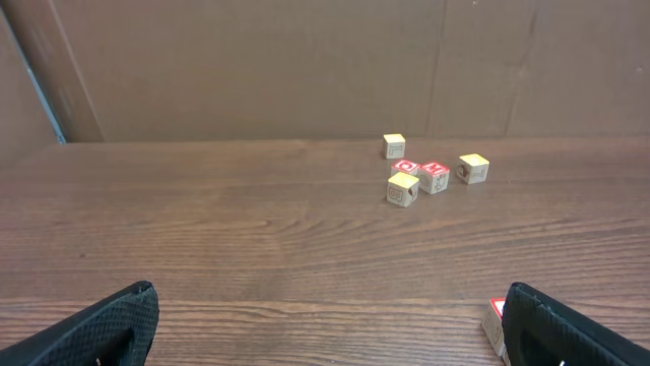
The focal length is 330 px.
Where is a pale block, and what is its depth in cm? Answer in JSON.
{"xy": [432, 172], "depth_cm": 43.6}
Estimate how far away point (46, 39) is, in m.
0.578
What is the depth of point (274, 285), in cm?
31.6
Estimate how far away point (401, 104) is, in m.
0.587
